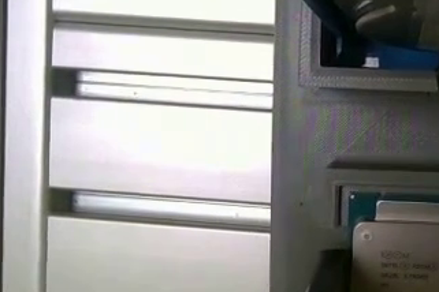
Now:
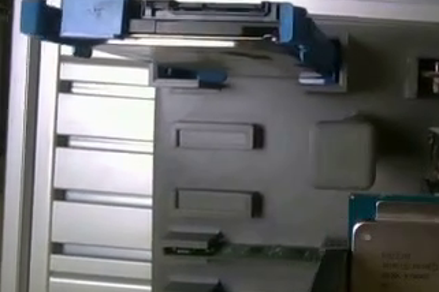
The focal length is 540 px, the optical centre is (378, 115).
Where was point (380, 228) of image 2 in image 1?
moved
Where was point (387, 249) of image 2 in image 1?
moved
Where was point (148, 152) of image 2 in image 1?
[255, 226]
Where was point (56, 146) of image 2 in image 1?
[50, 213]
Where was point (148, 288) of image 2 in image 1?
out of view
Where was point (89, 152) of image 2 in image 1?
[123, 226]
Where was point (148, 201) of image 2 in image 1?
out of view
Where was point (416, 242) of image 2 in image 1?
moved
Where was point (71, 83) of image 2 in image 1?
[79, 76]
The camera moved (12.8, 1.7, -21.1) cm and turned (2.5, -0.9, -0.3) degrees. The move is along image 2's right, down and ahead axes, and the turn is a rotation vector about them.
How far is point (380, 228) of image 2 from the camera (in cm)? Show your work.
In image 1: it moved, so can't triangulate
Depth ≈ 14.0 cm
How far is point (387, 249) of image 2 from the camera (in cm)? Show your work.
In image 1: it moved, so can't triangulate
Depth ≈ 14.0 cm
